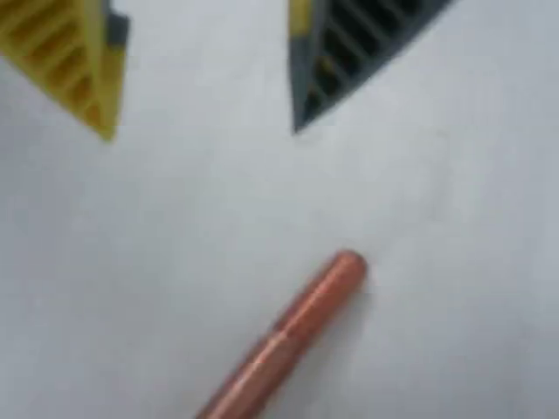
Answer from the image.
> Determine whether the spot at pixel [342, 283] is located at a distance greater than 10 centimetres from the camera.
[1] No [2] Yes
[2] Yes
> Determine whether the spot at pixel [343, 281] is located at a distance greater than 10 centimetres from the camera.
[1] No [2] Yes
[2] Yes
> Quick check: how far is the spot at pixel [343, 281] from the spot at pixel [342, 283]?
0.1 centimetres
